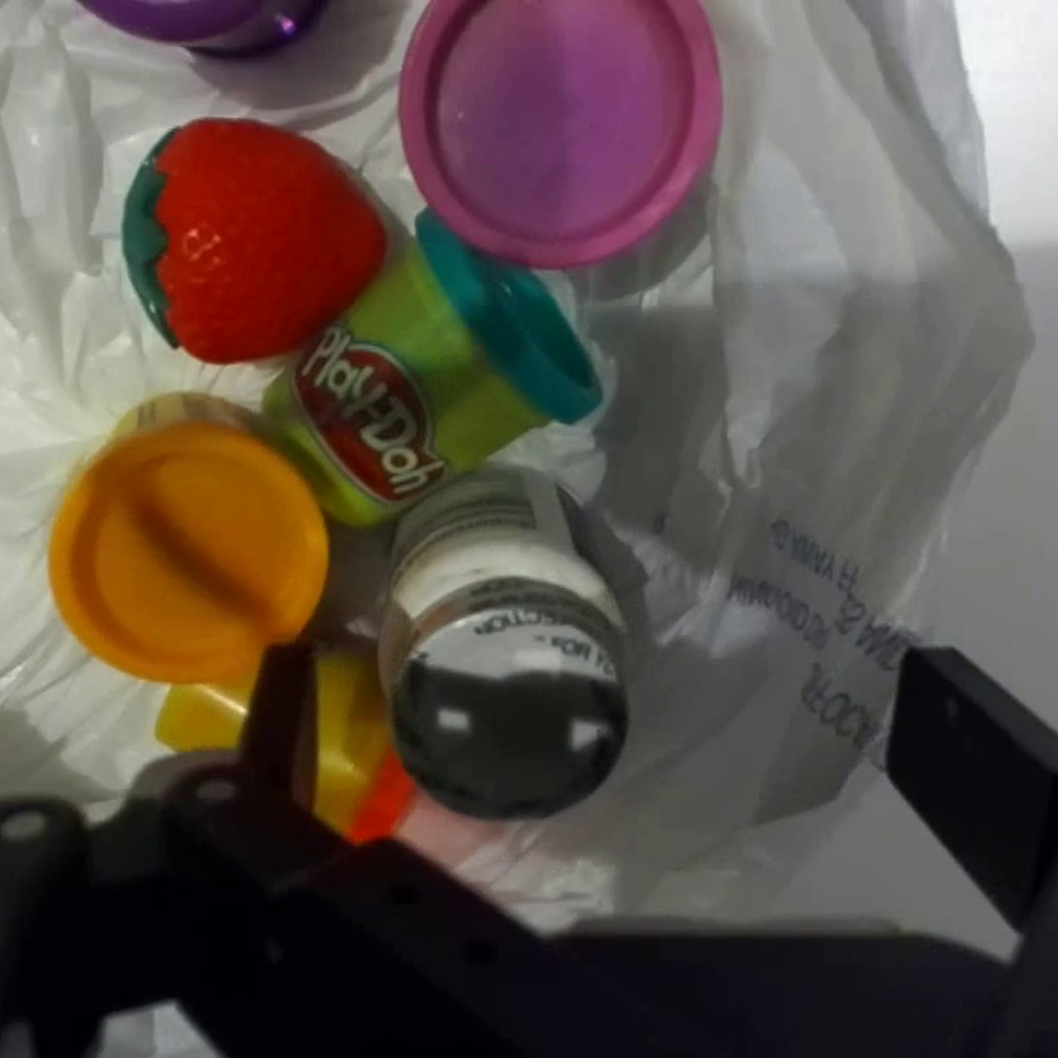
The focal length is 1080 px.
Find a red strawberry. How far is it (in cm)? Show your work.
Pixel: (262, 243)
Edges: (263, 359), (270, 125)
Apparent size = sqrt((270 - 263)^2 + (359 - 125)^2) = 234 px
Actual size: about 4.3 cm
Distance from the camera = focal length * actual size / apparent size = 1080 * 4.3 / 234 = 19.8 cm
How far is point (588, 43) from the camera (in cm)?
17.2
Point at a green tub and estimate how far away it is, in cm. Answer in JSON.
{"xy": [409, 384], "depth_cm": 20.0}
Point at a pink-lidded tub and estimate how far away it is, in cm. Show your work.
Pixel: (563, 124)
Edges: (401, 135), (719, 135)
Apparent size = 719 - 401 = 318 px
Actual size: about 5.0 cm
Distance from the camera = focal length * actual size / apparent size = 1080 * 5.0 / 318 = 17.0 cm
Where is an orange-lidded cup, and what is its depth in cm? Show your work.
Pixel: (188, 550)
Edges: (90, 653), (286, 458)
Apparent size = sqrt((286 - 90)^2 + (653 - 458)^2) = 276 px
Actual size: about 5.1 cm
Distance from the camera = focal length * actual size / apparent size = 1080 * 5.1 / 276 = 20.0 cm
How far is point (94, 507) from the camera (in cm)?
19.5
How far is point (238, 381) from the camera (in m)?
0.239
